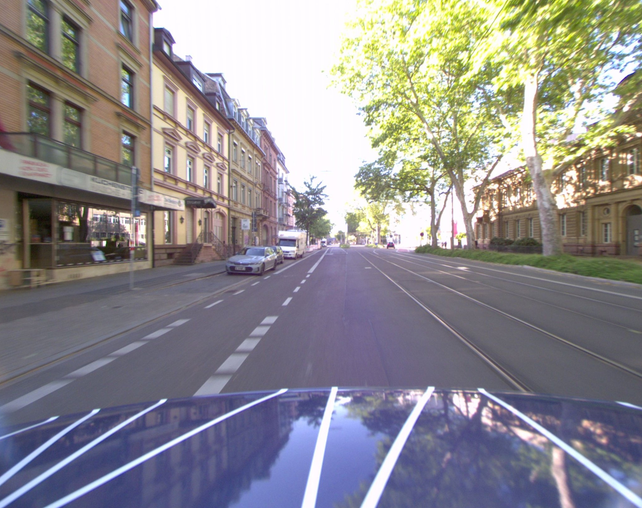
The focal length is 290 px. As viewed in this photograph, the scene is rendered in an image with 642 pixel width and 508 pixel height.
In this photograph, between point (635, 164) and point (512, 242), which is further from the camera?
point (512, 242)

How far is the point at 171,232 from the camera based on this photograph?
60.6 ft

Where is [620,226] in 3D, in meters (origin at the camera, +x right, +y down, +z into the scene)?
(23.16, -2.09, 20.82)

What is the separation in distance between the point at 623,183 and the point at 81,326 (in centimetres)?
3202

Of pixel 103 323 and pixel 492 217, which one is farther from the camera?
pixel 492 217

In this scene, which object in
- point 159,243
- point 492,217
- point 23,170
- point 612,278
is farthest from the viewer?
point 492,217

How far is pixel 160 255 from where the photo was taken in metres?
17.0

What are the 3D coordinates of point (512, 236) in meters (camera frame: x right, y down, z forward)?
(25.06, -2.27, 36.05)

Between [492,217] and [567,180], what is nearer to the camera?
[567,180]

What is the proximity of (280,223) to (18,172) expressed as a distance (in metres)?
41.1

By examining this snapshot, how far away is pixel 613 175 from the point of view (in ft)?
69.7

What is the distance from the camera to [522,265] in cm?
1592

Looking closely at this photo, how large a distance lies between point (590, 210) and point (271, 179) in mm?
36508

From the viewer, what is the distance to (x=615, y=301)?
7.36m

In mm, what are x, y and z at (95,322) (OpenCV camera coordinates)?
(-4895, 1469, 6527)

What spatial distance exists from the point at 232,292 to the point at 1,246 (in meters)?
6.88

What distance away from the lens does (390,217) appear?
7823 centimetres

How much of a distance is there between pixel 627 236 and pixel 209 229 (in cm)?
3252

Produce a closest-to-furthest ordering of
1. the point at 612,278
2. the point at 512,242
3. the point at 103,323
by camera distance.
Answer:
the point at 103,323, the point at 612,278, the point at 512,242

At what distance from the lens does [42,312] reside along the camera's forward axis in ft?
23.5

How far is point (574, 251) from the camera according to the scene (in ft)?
85.0

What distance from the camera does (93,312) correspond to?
7.23 meters

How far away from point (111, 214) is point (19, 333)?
10.4 m
